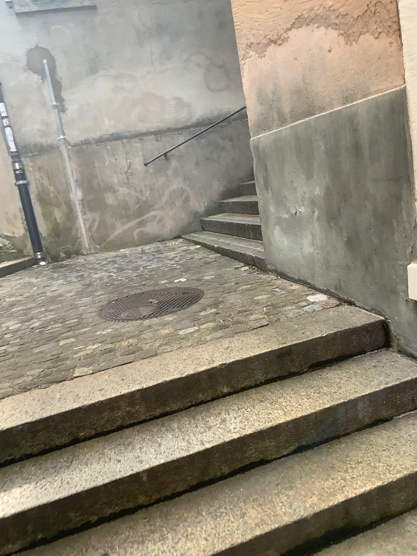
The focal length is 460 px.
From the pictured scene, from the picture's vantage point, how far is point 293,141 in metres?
2.72

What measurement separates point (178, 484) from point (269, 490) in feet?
1.10

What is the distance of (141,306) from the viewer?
310cm

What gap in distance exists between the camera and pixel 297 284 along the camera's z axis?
3037 mm

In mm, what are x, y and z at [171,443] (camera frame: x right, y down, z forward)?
(-137, 653, 1765)

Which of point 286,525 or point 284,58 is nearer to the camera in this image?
point 286,525

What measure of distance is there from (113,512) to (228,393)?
0.67 meters

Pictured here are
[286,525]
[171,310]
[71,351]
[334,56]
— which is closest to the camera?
[286,525]

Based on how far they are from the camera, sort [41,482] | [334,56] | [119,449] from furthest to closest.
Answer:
[334,56] → [119,449] → [41,482]

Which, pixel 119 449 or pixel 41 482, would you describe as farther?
pixel 119 449

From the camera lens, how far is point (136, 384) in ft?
6.45

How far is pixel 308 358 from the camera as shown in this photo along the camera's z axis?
2.16 m

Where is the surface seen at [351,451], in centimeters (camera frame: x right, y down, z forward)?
(56, 69, 179)

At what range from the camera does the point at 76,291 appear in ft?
12.8

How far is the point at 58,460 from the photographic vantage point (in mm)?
1762

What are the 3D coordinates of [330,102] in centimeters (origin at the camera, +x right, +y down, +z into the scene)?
(61, -84, 230)

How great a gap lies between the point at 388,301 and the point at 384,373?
0.37m

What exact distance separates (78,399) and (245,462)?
723 mm

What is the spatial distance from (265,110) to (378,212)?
1.16 m

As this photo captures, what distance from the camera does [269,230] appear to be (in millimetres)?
3305

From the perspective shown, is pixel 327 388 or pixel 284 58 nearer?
pixel 327 388

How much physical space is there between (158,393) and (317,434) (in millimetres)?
672

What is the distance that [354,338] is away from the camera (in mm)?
2219
